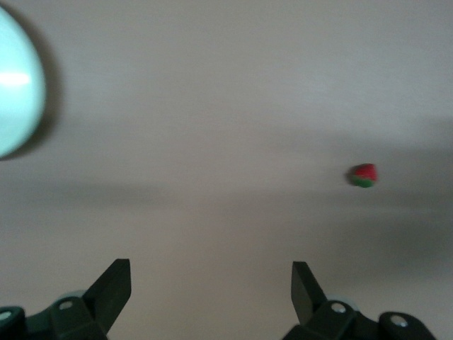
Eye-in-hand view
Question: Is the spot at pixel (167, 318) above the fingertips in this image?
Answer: no

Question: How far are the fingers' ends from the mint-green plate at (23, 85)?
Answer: approximately 13.2 inches

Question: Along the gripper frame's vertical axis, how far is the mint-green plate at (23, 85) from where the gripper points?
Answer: 6.0 inches up

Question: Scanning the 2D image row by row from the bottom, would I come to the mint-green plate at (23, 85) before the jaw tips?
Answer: no

